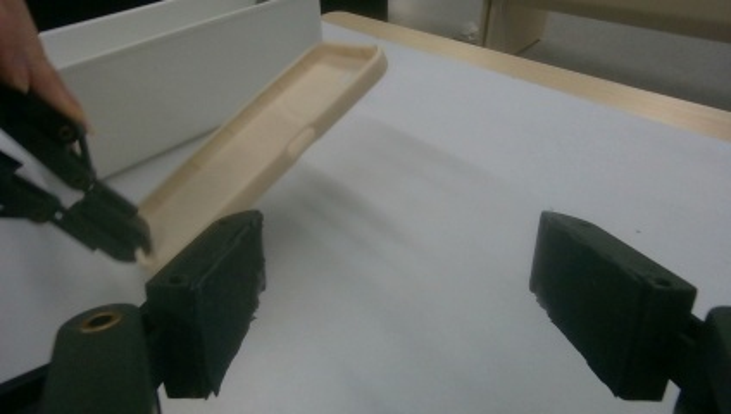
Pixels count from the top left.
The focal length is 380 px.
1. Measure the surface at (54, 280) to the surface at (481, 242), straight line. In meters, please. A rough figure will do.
0.28m
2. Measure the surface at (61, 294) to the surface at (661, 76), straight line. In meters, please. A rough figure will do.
2.27m
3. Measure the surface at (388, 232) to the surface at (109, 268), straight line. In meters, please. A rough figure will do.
0.19m
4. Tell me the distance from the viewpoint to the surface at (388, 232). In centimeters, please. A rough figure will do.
25cm
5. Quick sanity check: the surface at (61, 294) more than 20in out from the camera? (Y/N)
N
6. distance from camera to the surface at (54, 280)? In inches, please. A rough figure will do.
10in
